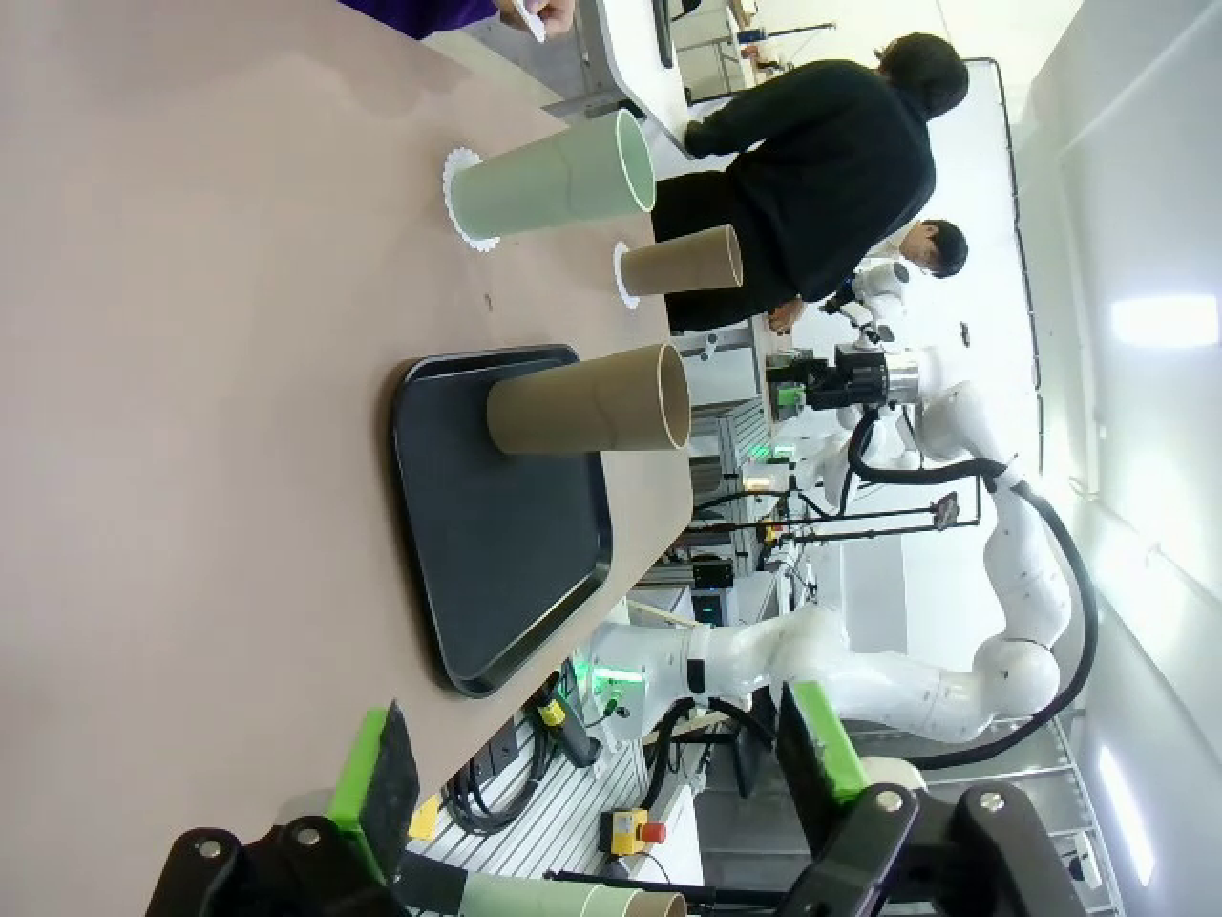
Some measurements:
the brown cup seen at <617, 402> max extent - 0.169 m
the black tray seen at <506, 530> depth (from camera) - 0.594 m
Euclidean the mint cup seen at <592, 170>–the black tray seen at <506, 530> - 0.307 m
